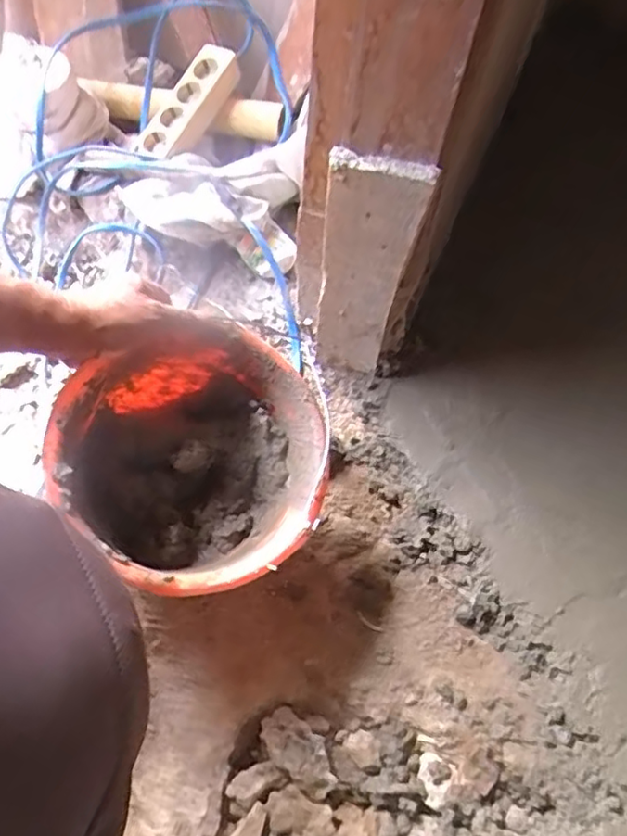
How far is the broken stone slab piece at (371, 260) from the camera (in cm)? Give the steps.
Edge pixels: (385, 157), (343, 367)
True size ≈ 22.0 cm
Size in pixels = √((385 − 343)² + (367 − 157)²) = 214 px
Focal length ≈ 630 px
Depth = focal length × true size / size in pixels = 630 × 22.0 / 214 = 64.8 cm
